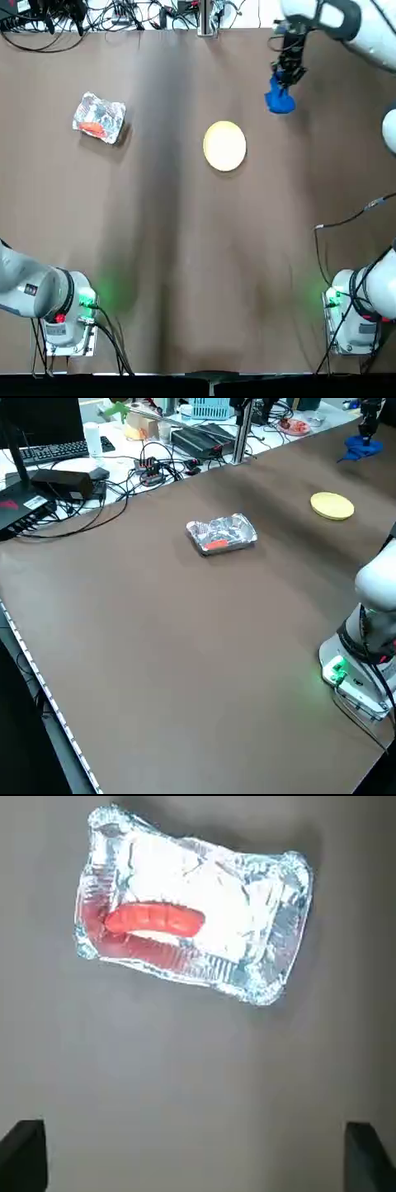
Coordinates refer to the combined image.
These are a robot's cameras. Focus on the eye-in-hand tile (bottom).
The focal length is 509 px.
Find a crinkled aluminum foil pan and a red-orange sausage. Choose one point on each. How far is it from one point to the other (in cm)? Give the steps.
Crinkled aluminum foil pan: pixel (262, 925), depth ~ 51.9 cm
Red-orange sausage: pixel (148, 923), depth ~ 53.1 cm
Offset in the image plane ~ 11.8 cm
Depth offset = 53.1 - 51.9 = 1.2 cm
Distance = sqrt(offset in the image plane**2 + depth offset**2) = sqrt(11.8**2 + 1.2**2) = 11.9 cm
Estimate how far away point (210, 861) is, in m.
0.491
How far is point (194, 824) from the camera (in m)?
0.522
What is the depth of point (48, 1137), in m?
0.622
